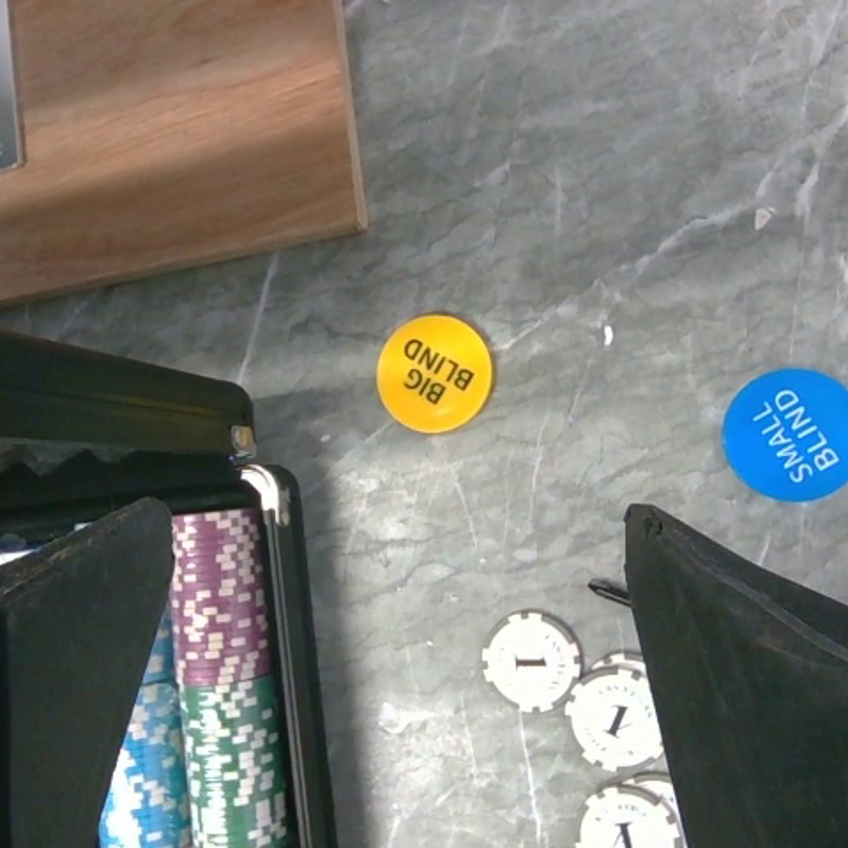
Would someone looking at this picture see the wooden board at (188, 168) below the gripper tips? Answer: No.
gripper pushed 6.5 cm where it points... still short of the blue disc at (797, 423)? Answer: Yes
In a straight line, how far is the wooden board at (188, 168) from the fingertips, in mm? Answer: The distance from the fingertips to the wooden board at (188, 168) is 266 mm.
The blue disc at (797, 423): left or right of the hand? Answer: With respect to the fingers, the blue disc at (797, 423) is located on the right.
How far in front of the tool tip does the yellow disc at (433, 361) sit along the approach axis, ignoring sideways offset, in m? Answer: The gripper's remaining advance to be level with the yellow disc at (433, 361) is 0.148 m.
